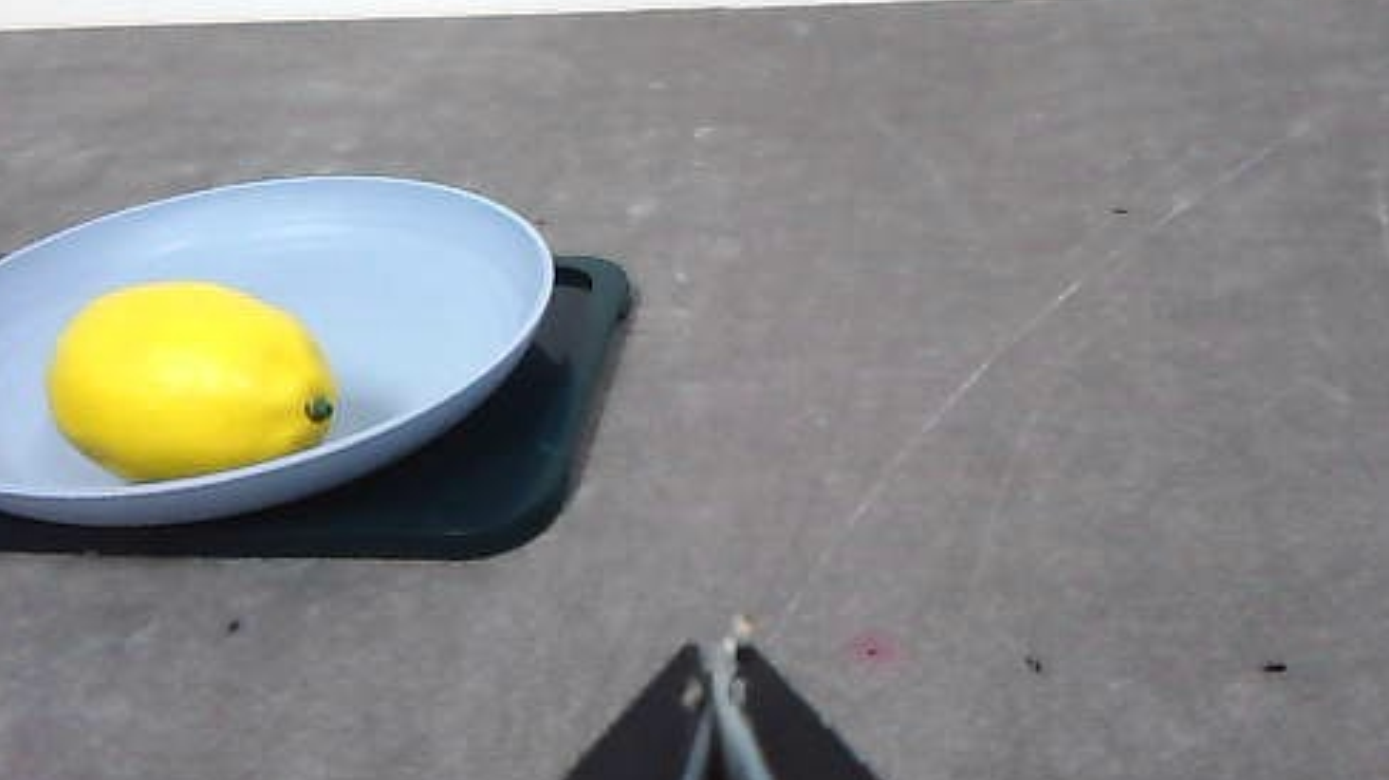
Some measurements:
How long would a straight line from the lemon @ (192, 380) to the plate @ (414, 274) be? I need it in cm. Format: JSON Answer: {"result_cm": 13.2}
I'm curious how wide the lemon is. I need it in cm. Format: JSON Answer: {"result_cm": 6.9}
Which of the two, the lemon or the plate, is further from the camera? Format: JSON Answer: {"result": "plate"}
